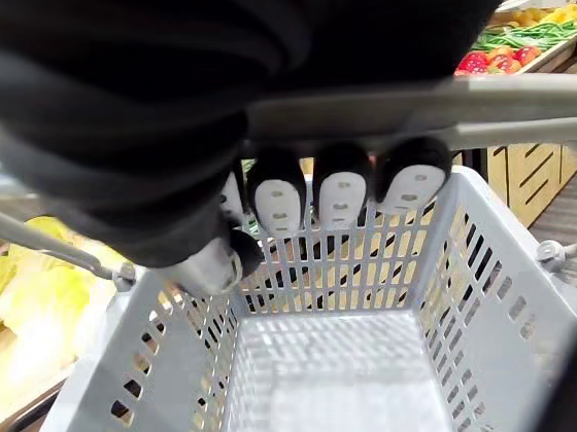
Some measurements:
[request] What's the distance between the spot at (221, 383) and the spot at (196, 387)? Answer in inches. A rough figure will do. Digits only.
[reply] 2
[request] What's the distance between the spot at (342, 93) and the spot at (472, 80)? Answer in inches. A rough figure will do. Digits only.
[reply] 1
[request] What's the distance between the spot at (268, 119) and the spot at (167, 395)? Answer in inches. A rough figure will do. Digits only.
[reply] 8
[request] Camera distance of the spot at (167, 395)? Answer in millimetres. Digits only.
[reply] 208
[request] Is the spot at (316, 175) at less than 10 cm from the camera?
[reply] yes
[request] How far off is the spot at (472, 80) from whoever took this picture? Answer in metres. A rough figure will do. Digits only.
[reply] 0.07
